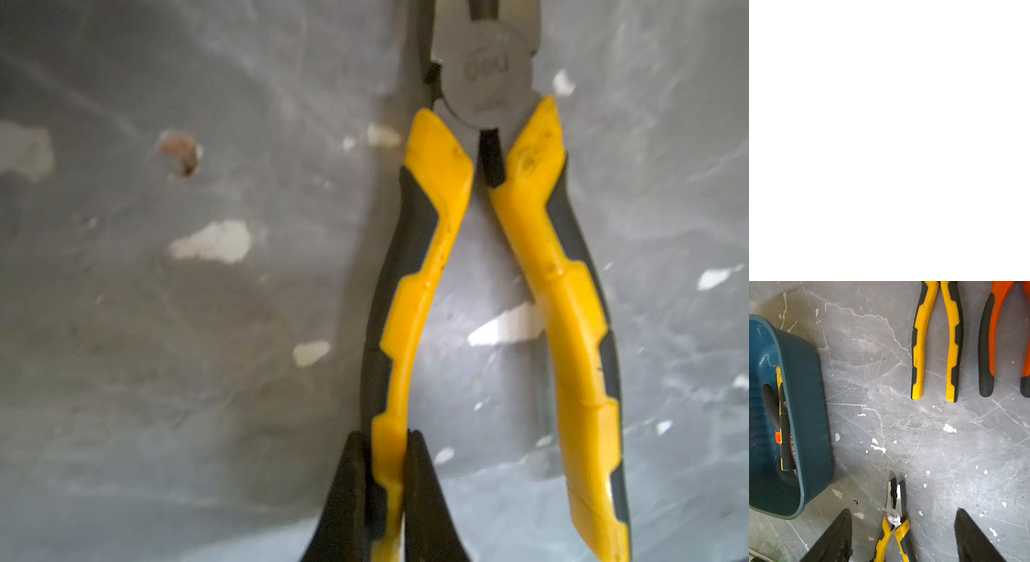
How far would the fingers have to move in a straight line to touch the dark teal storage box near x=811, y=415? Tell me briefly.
Estimated at 189mm.
